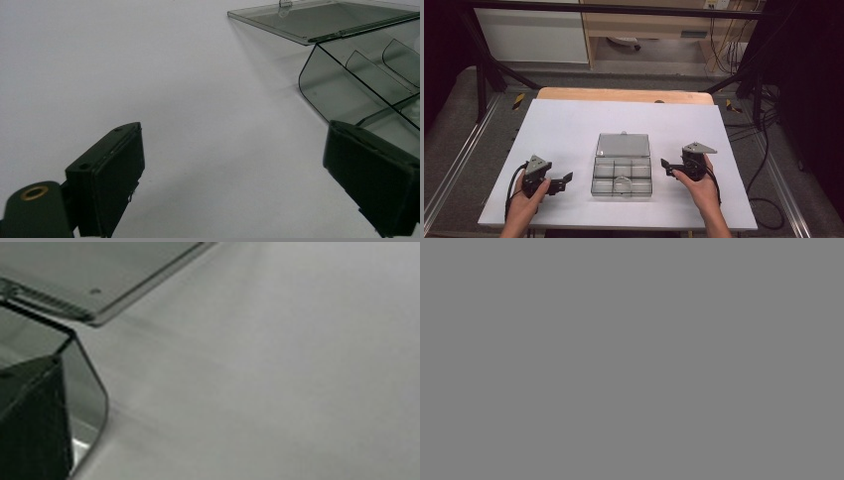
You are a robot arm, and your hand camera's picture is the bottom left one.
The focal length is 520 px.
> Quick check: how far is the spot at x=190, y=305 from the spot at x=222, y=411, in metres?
0.050 m.
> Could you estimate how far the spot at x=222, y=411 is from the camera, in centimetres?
17.3 cm.
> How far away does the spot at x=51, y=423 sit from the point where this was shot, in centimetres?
8.9 cm.
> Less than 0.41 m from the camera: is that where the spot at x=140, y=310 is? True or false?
True.
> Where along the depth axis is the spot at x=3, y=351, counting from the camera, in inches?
8.0 in.
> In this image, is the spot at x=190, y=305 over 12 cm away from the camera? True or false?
True.
